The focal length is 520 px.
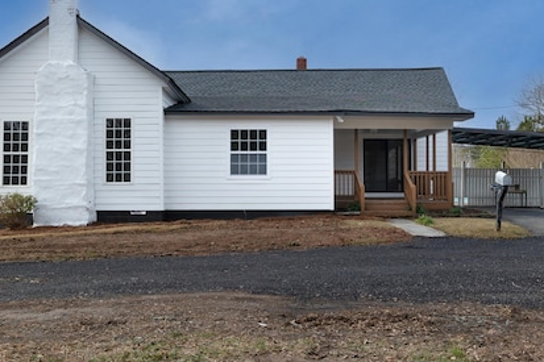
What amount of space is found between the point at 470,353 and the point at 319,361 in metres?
1.12

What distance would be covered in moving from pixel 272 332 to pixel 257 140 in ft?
38.1

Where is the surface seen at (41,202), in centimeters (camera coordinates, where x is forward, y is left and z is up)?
(1447, 634, -57)

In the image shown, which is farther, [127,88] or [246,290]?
[127,88]

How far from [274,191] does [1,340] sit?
459 inches

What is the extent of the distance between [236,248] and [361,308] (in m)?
5.23

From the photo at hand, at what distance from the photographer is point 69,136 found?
14.4 metres

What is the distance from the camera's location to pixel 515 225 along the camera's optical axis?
13374mm

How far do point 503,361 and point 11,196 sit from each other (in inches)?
533

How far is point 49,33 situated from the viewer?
14582 millimetres

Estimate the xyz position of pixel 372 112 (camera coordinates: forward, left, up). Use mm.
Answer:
(16198, -3144, 2158)

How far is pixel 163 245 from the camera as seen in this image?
10706mm

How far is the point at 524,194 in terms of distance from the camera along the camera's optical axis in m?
23.4

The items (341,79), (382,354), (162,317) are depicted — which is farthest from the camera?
(341,79)

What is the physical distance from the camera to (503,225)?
13.1m

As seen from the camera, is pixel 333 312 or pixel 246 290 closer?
pixel 333 312

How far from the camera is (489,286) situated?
21.3 ft

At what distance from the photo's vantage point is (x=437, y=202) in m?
16.8

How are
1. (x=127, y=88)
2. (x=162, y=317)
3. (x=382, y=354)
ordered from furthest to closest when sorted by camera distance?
(x=127, y=88) → (x=162, y=317) → (x=382, y=354)

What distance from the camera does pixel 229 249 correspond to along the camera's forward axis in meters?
10.2

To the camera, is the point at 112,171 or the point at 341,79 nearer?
the point at 112,171

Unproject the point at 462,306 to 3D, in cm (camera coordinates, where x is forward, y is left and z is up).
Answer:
(542, -197, -129)

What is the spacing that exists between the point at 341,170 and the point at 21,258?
1042 centimetres
